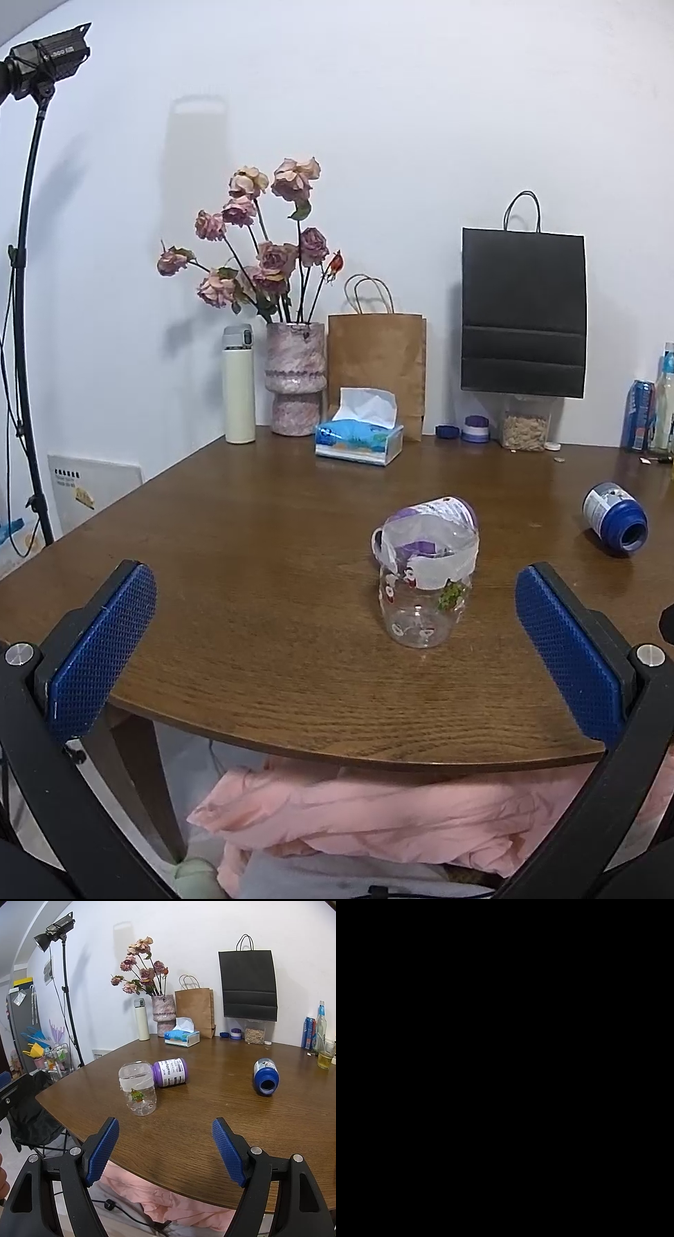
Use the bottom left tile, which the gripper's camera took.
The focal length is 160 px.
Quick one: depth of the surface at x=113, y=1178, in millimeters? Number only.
256
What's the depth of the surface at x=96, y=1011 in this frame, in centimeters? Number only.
121.7
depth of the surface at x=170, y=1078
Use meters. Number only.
0.370
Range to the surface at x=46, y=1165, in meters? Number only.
0.056
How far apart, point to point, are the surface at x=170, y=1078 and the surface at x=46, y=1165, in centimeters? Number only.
32.4
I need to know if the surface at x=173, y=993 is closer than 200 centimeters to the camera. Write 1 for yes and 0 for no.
1
